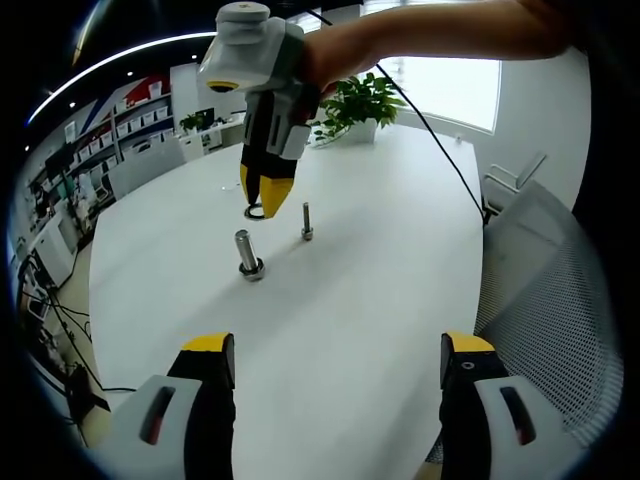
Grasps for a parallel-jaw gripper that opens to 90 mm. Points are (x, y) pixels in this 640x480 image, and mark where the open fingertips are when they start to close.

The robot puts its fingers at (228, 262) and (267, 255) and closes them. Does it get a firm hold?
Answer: Yes

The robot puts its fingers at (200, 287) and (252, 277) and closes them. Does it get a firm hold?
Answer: No

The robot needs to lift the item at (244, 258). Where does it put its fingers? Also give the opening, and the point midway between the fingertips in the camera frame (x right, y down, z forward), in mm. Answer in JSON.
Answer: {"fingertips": [[234, 258], [260, 249]], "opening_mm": 35, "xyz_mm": [-102, 12, 251]}

